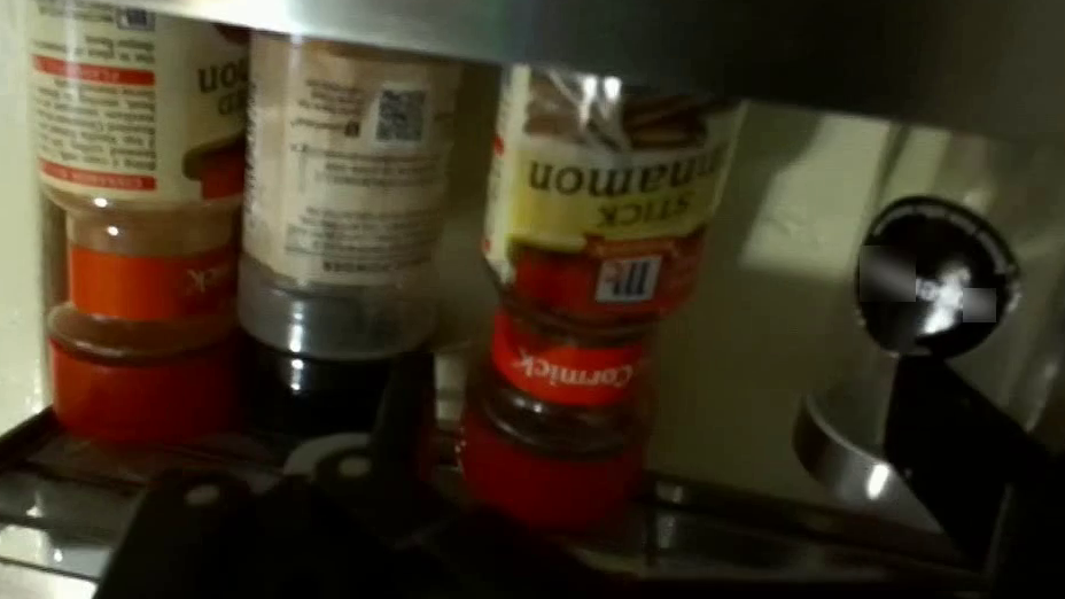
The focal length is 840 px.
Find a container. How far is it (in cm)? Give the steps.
Position in the image: (349, 102)
Endpoints: (247, 191), (443, 211)
Apparent span = √((443 - 247)² + (211 - 191)²) = 197 px
Physical span ≈ 3.9 cm
Depth = focal length · physical span / apparent span = 840 · 3.9 / 197 = 16.6 cm
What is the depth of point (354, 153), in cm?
15.6
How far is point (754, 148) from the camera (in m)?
0.20
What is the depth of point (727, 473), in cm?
22.0
